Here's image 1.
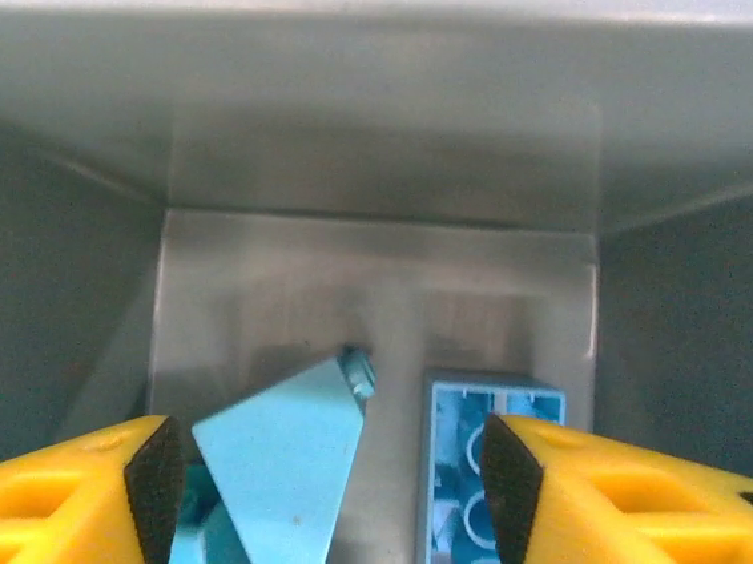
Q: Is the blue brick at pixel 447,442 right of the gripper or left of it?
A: right
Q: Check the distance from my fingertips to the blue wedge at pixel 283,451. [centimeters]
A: 3.1 cm
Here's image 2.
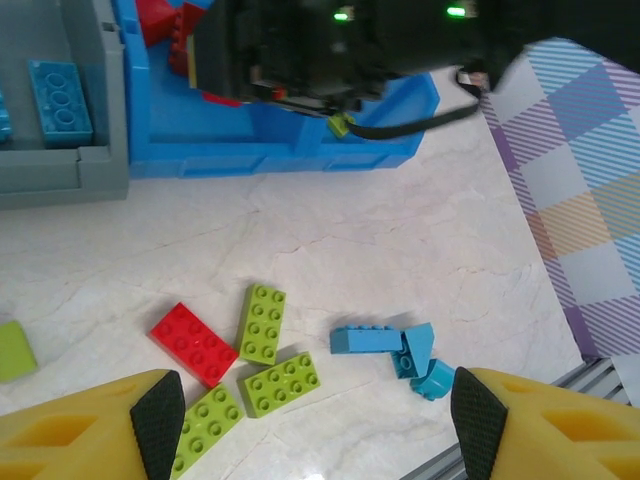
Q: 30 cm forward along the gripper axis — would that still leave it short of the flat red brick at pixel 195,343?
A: no
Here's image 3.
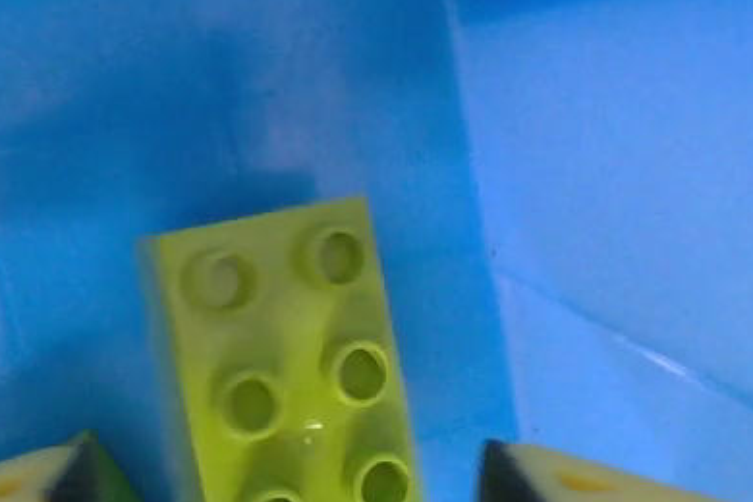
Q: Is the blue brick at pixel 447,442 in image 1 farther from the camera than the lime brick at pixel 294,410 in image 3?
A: yes
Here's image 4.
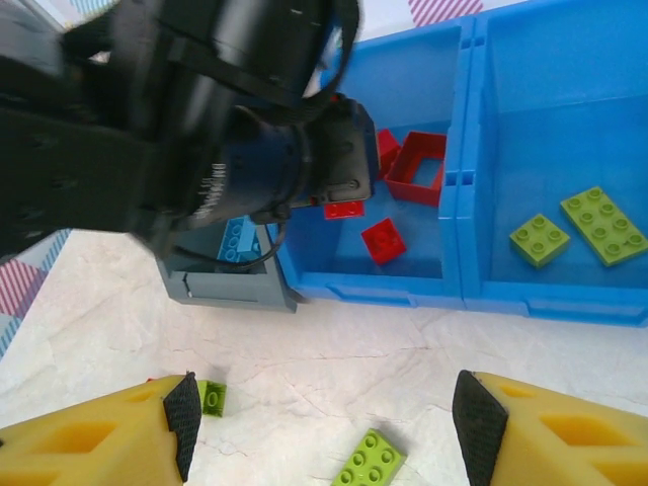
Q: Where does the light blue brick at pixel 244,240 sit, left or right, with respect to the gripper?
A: left
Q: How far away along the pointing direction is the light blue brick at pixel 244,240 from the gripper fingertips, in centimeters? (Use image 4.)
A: 32.7 cm
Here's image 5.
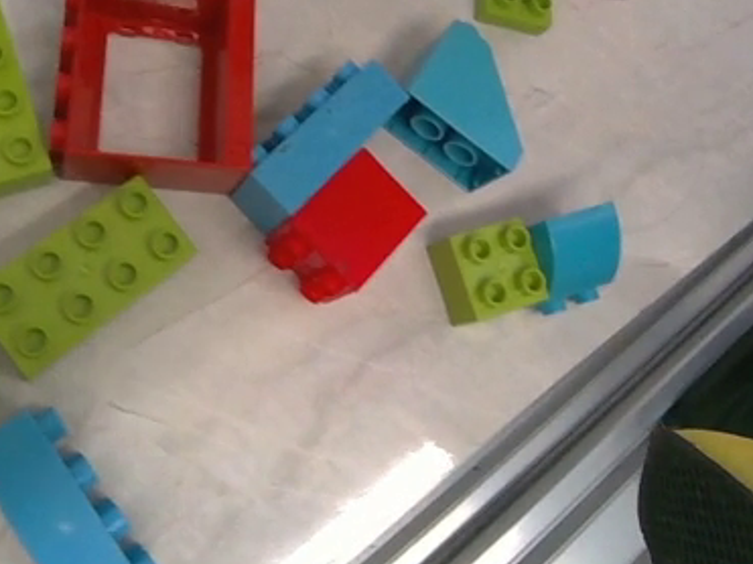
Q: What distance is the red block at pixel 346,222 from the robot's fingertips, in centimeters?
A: 16.7 cm
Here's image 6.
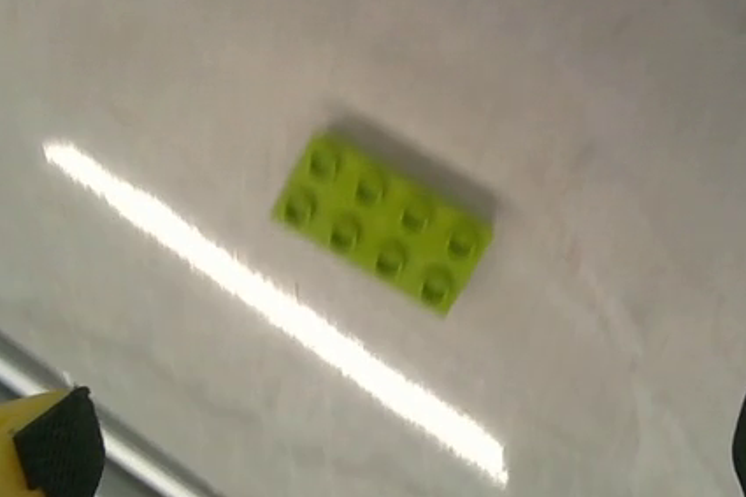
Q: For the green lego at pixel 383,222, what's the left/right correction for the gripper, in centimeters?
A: 0.9 cm to the left
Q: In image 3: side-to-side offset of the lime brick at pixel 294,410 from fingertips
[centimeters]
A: 0.1 cm to the right
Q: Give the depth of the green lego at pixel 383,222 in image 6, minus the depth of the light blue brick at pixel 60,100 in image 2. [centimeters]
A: -9.2 cm
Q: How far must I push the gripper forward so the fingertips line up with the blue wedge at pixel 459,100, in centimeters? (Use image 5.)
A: 19.9 cm
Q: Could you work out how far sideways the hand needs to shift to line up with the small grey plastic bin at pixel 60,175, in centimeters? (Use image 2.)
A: 16.6 cm to the left
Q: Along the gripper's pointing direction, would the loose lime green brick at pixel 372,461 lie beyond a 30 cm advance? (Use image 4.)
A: no
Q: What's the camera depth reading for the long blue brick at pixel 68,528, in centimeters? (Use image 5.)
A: 20.8 cm
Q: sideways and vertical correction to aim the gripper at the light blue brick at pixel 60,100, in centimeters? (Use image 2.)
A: 19.8 cm to the left; 3.8 cm up
